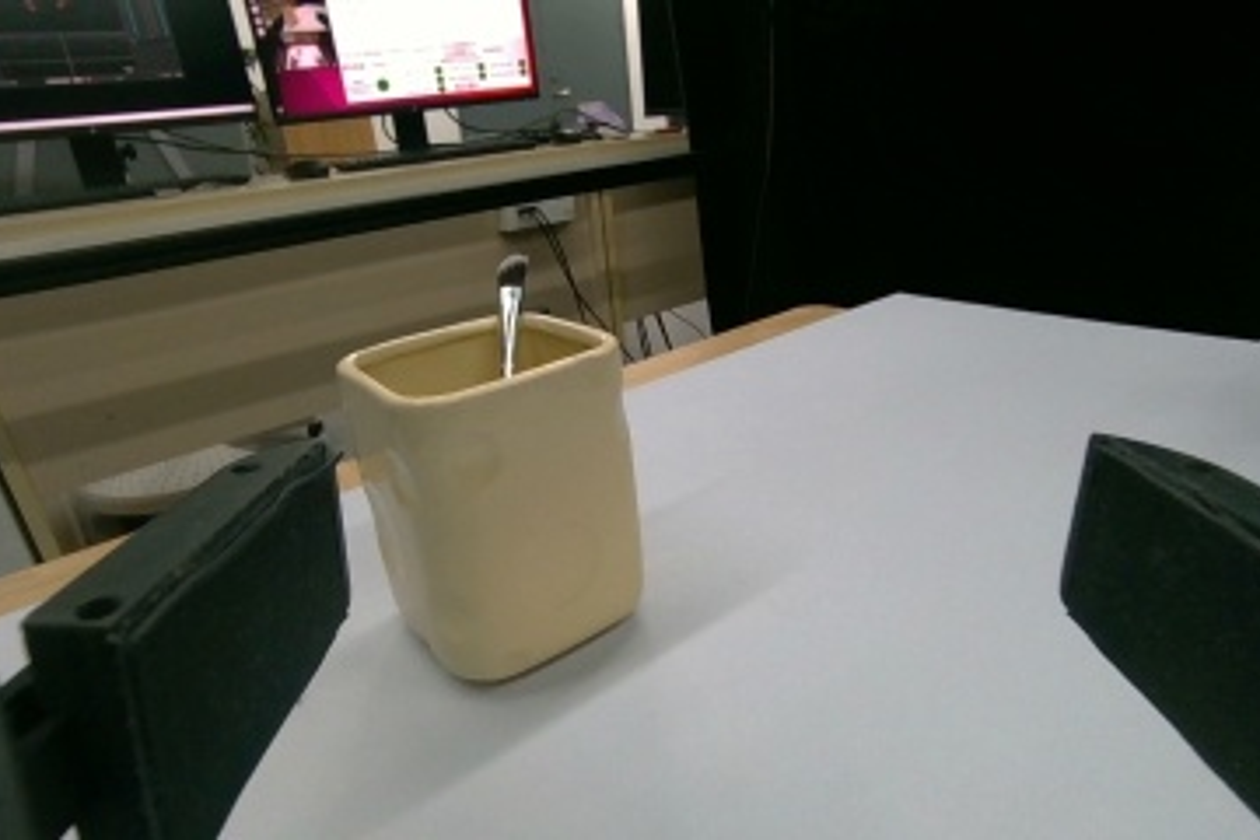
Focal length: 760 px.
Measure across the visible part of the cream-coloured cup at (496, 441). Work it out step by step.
Physical size ≈ 13.0 cm
Endpoints: (466, 322), (550, 654)
Size in pixels = √((550 - 466)² + (654 - 322)²) = 342 px
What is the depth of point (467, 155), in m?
1.717
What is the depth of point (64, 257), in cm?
90.3
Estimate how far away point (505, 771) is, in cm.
22.8
